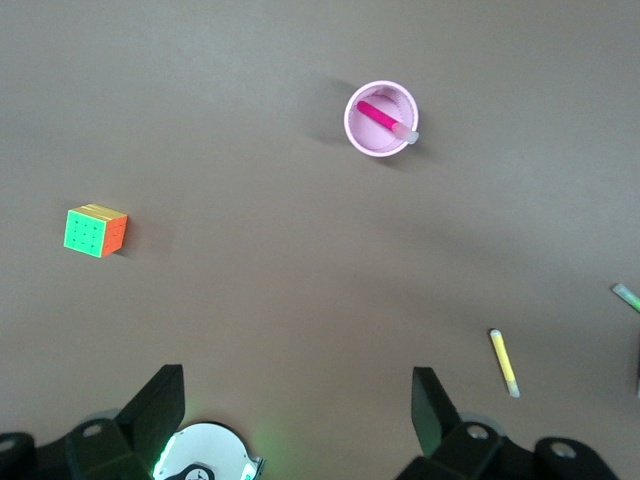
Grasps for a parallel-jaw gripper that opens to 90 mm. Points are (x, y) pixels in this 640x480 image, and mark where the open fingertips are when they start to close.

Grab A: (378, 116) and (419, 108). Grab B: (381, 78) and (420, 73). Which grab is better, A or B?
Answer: A

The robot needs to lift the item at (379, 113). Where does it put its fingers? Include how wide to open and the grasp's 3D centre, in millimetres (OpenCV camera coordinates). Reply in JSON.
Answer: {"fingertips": [[383, 142], [421, 140]], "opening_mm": 49, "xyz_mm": [102, -132, 496]}

